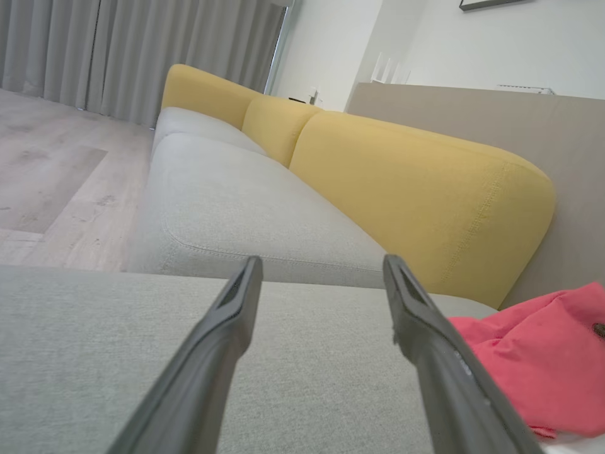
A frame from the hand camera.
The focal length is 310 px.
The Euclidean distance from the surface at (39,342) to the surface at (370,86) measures 1.757 meters.
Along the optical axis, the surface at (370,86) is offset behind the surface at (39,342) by 1.453 meters.
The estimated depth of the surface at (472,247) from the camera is 0.672 meters.
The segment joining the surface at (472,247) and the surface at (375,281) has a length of 0.241 meters.
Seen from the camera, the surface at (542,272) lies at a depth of 0.767 meters.
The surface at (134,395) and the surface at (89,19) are 3.573 meters apart.
